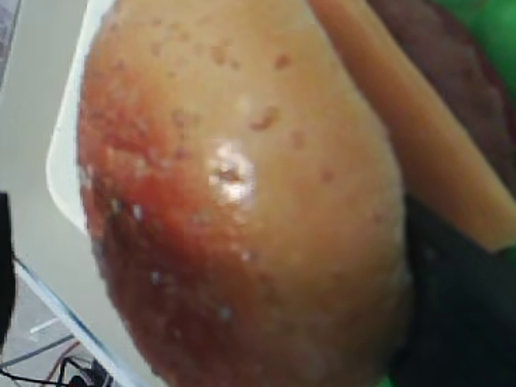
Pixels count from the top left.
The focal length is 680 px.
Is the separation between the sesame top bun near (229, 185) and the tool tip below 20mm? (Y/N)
N.

